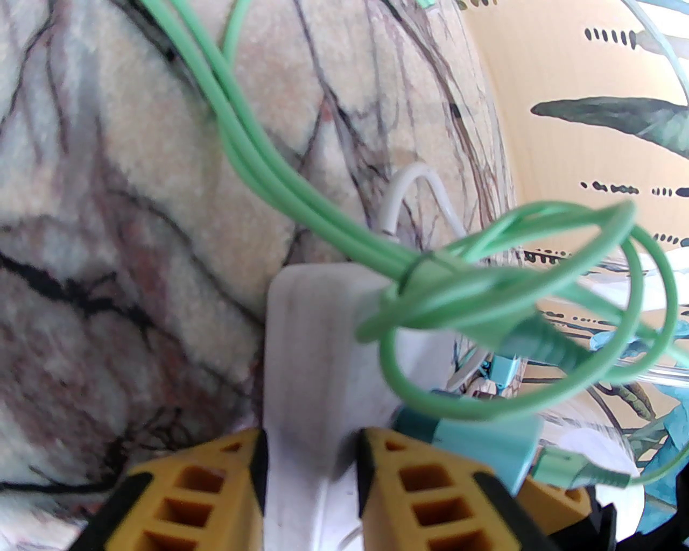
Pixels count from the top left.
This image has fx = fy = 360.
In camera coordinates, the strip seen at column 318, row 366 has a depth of 8.5 cm.
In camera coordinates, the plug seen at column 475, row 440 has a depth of 8.3 cm.
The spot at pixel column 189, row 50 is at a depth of 7.0 cm.
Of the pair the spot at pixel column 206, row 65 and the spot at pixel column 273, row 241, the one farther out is the spot at pixel column 273, row 241.
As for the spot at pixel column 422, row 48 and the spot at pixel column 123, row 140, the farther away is the spot at pixel column 422, row 48.
